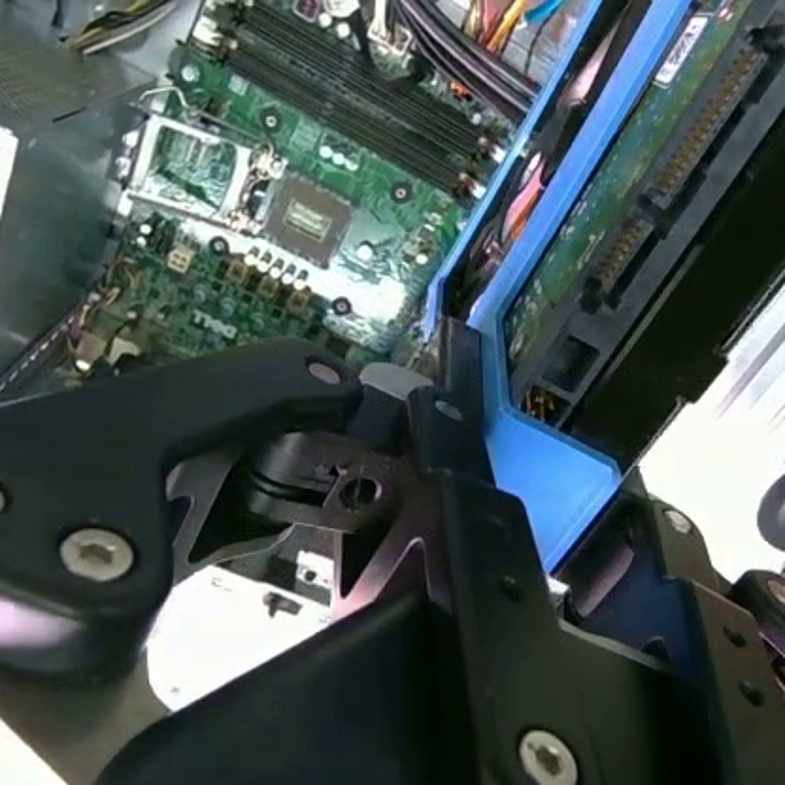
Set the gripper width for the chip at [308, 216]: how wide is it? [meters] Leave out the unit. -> 0.041
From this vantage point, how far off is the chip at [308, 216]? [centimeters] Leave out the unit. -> 40.5
